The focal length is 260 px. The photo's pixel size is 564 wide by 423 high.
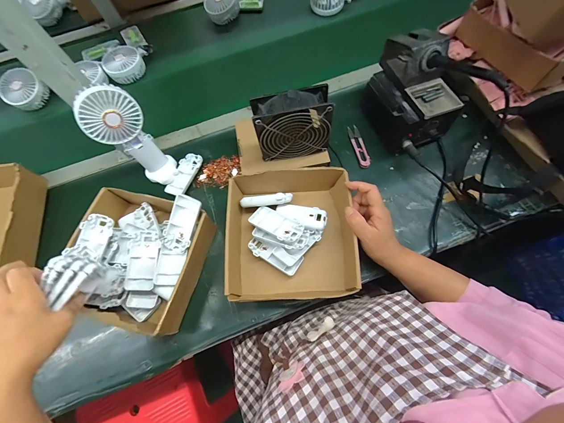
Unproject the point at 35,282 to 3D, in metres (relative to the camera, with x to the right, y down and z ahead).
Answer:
(-0.298, 0.086, 0.311)

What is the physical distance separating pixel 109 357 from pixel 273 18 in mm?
861

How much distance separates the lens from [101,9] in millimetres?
662

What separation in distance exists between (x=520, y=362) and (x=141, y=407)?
769 millimetres

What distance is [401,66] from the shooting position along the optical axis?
0.507m

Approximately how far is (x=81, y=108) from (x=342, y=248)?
45.7cm

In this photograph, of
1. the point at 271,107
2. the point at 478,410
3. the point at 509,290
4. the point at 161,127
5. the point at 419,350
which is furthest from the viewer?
the point at 509,290

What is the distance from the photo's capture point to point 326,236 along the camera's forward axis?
0.472 meters

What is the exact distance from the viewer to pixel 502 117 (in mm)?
490

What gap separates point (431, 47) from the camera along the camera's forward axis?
40.4cm

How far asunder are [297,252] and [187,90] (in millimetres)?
558

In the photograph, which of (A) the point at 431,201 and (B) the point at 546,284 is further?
(B) the point at 546,284

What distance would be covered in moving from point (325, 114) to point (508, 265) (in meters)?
1.151

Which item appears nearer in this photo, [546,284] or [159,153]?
[159,153]

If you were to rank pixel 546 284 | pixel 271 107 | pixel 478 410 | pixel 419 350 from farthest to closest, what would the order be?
pixel 546 284
pixel 271 107
pixel 419 350
pixel 478 410

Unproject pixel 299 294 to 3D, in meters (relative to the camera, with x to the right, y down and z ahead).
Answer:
(0.030, 0.143, 0.442)

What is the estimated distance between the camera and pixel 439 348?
0.247 m

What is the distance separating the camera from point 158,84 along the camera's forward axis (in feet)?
2.228

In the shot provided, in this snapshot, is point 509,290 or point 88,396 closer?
point 88,396

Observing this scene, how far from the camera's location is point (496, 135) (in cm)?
51.2

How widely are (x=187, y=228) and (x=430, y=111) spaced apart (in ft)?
1.484

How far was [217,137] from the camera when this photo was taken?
55.5 centimetres

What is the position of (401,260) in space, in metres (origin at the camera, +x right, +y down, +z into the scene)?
(0.185, 0.075, 0.397)
